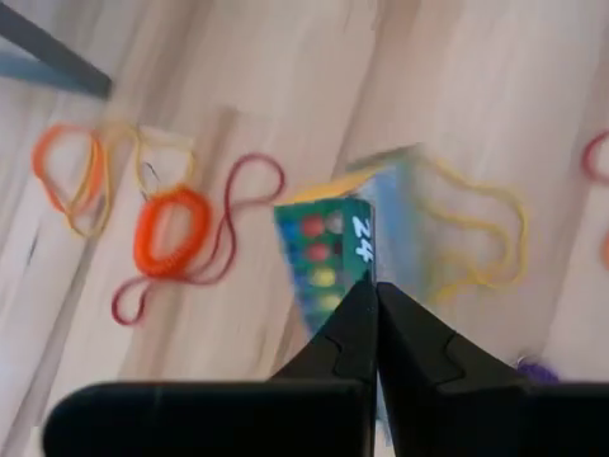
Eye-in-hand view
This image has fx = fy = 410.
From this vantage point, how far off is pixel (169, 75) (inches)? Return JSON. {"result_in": 11.2}
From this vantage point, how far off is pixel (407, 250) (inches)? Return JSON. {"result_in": 9.2}
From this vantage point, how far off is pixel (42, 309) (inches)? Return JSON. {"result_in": 11.4}
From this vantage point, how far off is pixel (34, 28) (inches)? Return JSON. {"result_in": 9.2}
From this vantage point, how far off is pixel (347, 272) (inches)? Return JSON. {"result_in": 5.2}
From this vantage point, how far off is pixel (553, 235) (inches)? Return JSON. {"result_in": 8.5}
